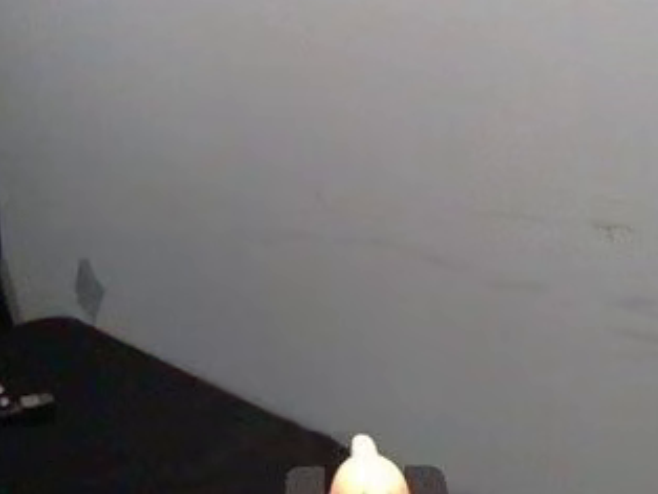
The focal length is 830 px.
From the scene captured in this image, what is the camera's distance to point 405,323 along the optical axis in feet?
1.863

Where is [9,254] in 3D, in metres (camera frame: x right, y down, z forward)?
(-0.403, 0.009, 1.038)

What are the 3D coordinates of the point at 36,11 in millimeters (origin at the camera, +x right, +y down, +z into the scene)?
(-286, -231, 799)

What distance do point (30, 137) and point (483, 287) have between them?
0.590 m

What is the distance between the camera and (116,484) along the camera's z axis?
63.8cm

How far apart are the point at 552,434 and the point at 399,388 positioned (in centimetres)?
12.3

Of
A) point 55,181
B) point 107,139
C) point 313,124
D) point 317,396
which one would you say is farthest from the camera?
point 55,181

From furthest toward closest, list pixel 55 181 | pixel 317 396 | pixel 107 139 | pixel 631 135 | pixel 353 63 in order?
pixel 55 181 > pixel 107 139 > pixel 317 396 > pixel 353 63 > pixel 631 135

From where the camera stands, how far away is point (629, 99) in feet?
1.328

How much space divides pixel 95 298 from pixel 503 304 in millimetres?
540

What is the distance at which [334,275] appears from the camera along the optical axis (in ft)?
1.988

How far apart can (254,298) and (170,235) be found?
0.117 metres

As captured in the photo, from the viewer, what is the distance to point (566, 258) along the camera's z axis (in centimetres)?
46.1

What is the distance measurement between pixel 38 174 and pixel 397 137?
20.87 inches

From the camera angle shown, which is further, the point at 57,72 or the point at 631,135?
the point at 57,72

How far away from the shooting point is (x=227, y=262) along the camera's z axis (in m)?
0.700

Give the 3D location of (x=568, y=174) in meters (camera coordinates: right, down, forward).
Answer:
(0.129, -0.039, 0.443)

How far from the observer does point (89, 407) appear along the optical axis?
2.476ft

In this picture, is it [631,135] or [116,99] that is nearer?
[631,135]

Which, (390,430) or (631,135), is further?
(390,430)

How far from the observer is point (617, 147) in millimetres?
418

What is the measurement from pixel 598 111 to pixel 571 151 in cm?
2.7

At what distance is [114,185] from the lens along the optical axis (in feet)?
2.616
